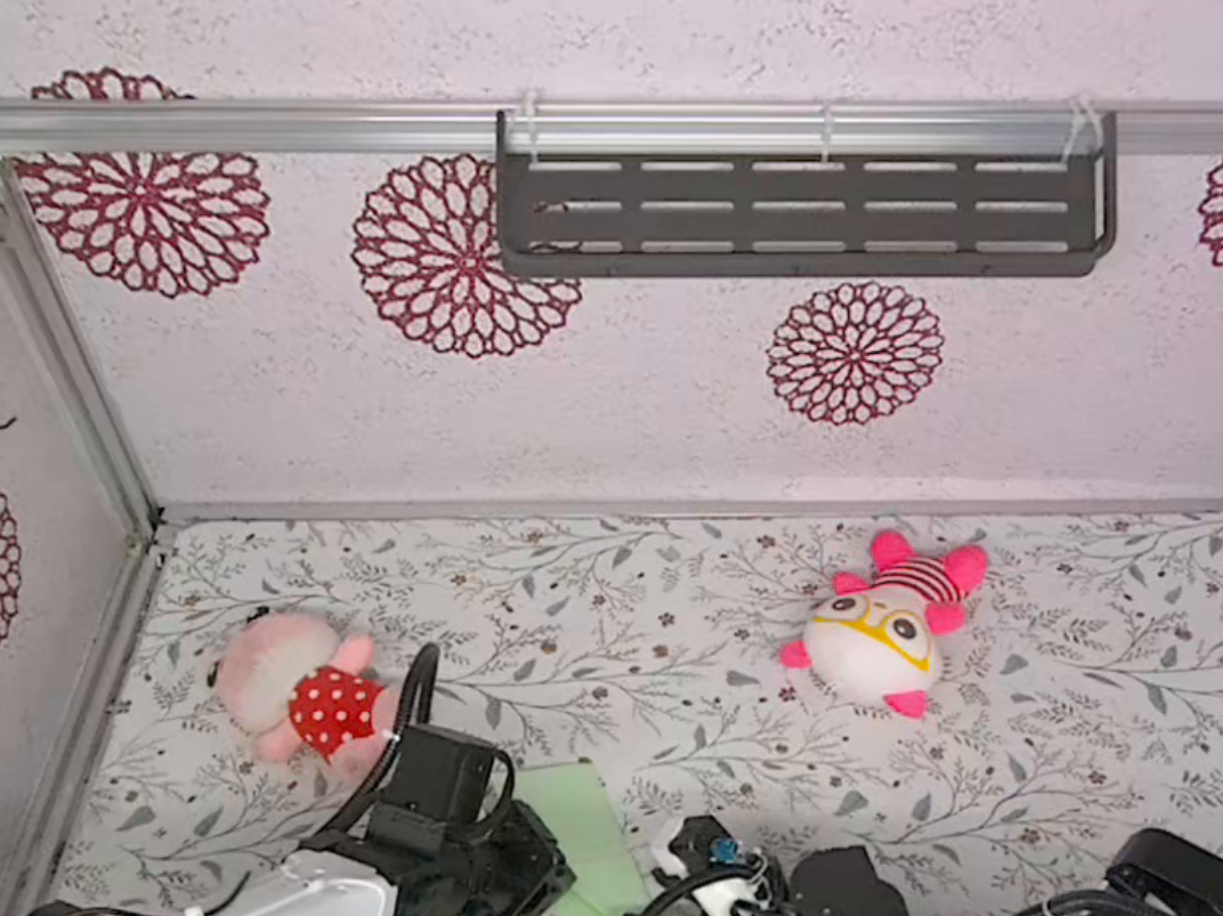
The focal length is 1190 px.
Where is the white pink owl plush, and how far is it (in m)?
(877, 637), 1.040 m
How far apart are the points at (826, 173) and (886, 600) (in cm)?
36.6
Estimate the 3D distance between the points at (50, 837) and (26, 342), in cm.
44.3
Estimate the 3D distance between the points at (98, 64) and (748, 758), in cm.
76.6
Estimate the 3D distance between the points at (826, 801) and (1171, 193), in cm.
60.0
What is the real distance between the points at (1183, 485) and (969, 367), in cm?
29.4
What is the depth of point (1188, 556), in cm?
120.5
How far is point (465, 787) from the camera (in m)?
0.766
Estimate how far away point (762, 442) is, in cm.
123.4
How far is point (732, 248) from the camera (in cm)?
95.2
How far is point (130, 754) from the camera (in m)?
1.047
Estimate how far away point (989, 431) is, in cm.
123.0
